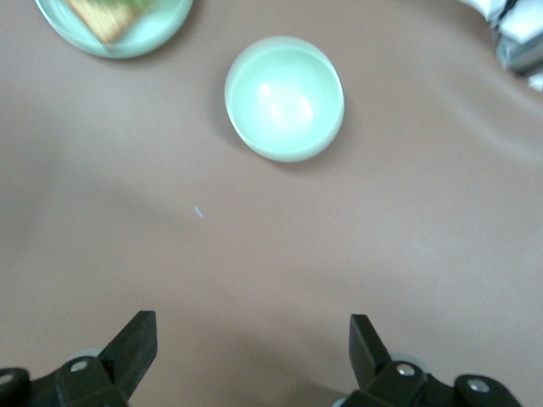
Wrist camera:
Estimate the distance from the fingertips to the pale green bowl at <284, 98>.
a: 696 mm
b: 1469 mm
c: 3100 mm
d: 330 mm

d: 330 mm

